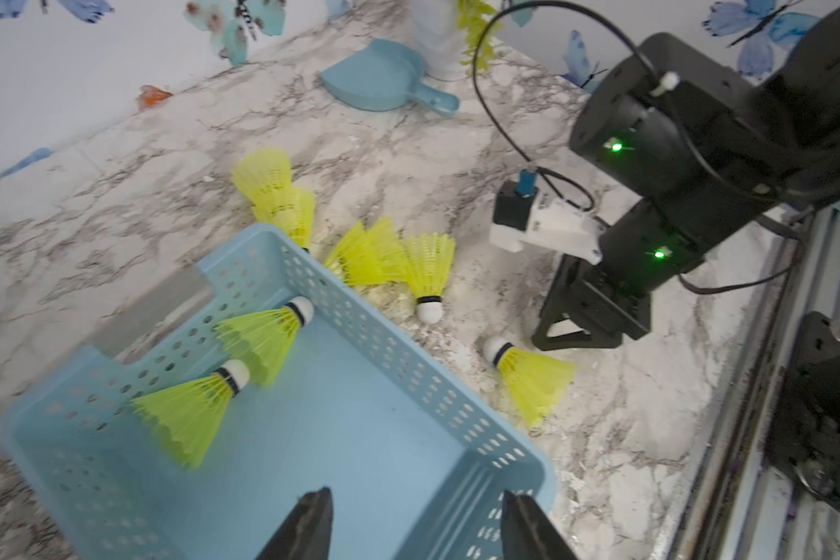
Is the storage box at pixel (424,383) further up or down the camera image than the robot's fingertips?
Up.
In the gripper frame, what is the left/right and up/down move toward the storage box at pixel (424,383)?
0.9 cm right; 10.8 cm down.
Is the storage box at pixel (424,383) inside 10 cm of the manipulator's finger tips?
No.
